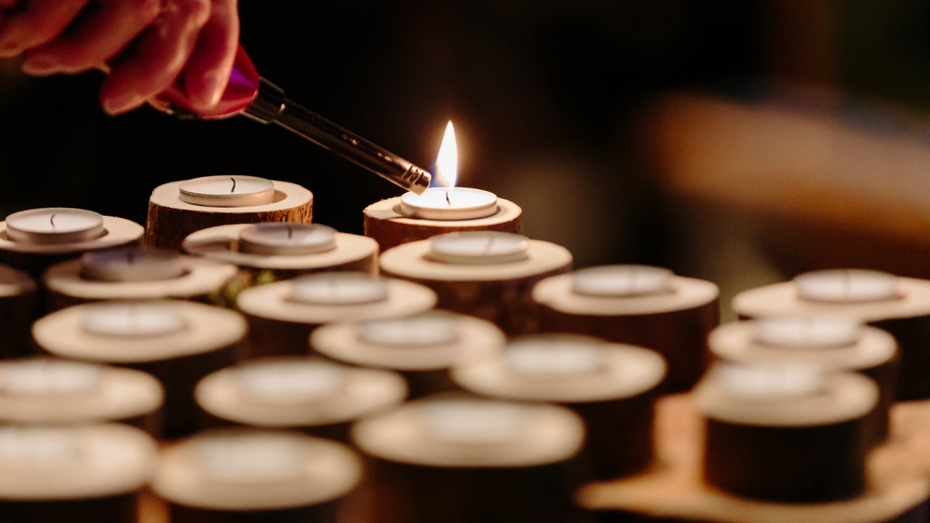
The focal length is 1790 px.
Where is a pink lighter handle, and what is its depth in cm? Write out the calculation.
Location: (230, 96)
Edges: (156, 108), (258, 80)
Span in the image = sqrt((258 - 156)^2 + (108 - 80)^2) = 106 px
Physical span: about 4.2 cm
Distance from the camera = focal length * physical span / span in the image = 1790 * 4.2 / 106 = 70.9 cm
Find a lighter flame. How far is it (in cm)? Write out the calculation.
Location: (447, 159)
Edges: (445, 186), (450, 120)
Span in the image = sqrt((450 - 445)^2 + (186 - 120)^2) = 66 px
Physical span: about 3.0 cm
Distance from the camera = focal length * physical span / span in the image = 1790 * 3.0 / 66 = 81.4 cm
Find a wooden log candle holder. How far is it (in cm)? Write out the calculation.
Location: (150, 345)
Edges: (36, 322), (233, 361)
Span in the image = sqrt((233 - 36)^2 + (361 - 322)^2) = 201 px
Physical span: about 6.6 cm
Distance from the camera = focal length * physical span / span in the image = 1790 * 6.6 / 201 = 58.8 cm
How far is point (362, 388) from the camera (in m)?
0.558
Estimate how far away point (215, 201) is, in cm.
77.4
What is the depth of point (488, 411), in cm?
53.0
